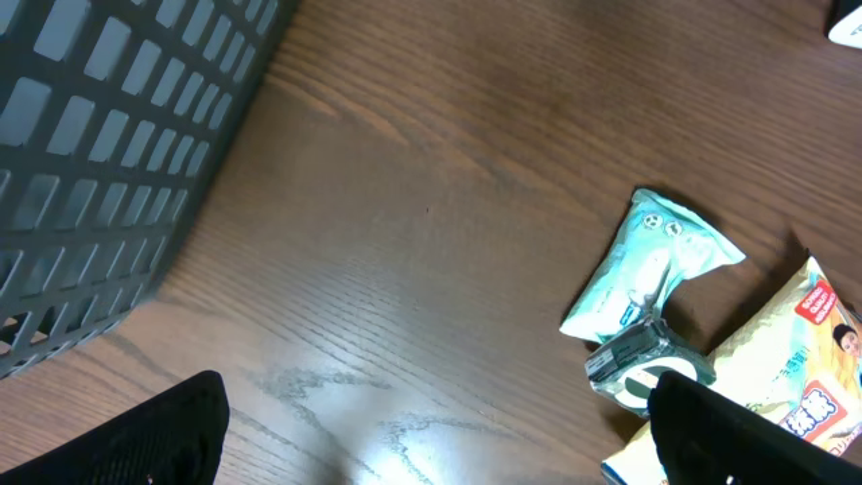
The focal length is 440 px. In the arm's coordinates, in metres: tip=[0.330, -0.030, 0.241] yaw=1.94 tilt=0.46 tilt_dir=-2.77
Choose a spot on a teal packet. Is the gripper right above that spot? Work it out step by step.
Teal packet: at (668, 248)
Going straight down, the gripper lands at: (432, 288)
Offset right in the image ≈ 0.168 m
Offset up in the image ≈ 0.033 m
Image right, in the arm's axes = (cos(yaw), sin(yaw)) = (cos(1.94), sin(1.94)) = (-0.361, 0.933)
Image up, in the arm's axes = (-sin(yaw), cos(yaw)) = (-0.933, -0.361)
Move = offset right * image right + offset up * image up = 0.168 * (-0.361, 0.933) + 0.033 * (-0.933, -0.361) = (-0.091, 0.145) m
Target = tip + move = (0.330, -0.030) + (-0.091, 0.145) = (0.239, 0.115) m
Length of the move = sqrt((-0.091)^2 + 0.145^2) = 0.171 m
Lined up (within 0.02 m)? 0.171 >= 0.02, so no
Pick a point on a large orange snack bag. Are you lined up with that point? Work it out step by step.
Large orange snack bag: at (785, 363)
Going straight down, the gripper lands at: (432, 288)
Offset right in the image ≈ 0.237 m
Offset up in the image ≈ -0.044 m
Image right, in the arm's axes = (cos(yaw), sin(yaw)) = (cos(1.94), sin(1.94)) = (-0.361, 0.933)
Image up, in the arm's axes = (-sin(yaw), cos(yaw)) = (-0.933, -0.361)
Move = offset right * image right + offset up * image up = 0.237 * (-0.361, 0.933) + (-0.044) * (-0.933, -0.361) = (-0.045, 0.237) m
Target = tip + move = (0.330, -0.030) + (-0.045, 0.237) = (0.285, 0.207) m
Length of the move = sqrt((-0.045)^2 + 0.237^2) = 0.241 m
Lined up (within 0.02 m)? 0.241 >= 0.02, so no
